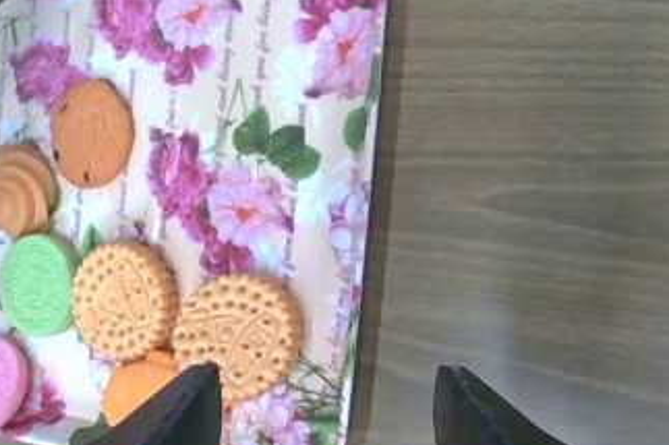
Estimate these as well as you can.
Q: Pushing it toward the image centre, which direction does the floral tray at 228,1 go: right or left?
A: Right.
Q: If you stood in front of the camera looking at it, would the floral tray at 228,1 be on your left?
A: No.
